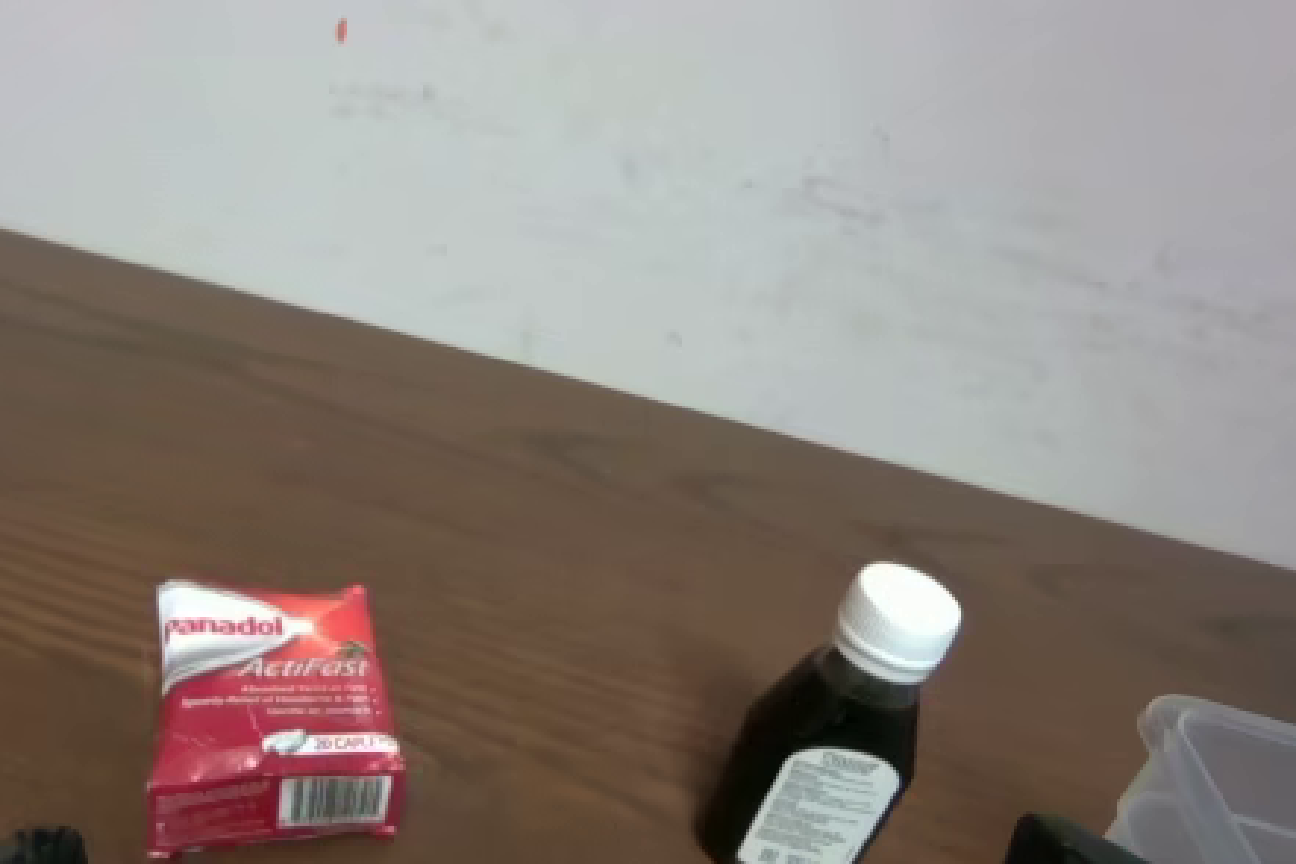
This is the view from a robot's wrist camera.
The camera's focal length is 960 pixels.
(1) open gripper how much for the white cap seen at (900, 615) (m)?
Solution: It measures about 0.030 meters.
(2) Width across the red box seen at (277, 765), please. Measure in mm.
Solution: Looks like 65 millimeters.
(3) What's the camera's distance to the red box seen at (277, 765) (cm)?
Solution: 26.5 centimeters from the camera.
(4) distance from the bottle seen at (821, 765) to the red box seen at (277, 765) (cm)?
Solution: 15.5 centimeters or so.
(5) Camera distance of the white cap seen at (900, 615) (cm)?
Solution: The white cap seen at (900, 615) sits about 25.5 centimeters away.
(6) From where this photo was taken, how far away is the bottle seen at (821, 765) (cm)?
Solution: Approximately 27.7 centimeters.
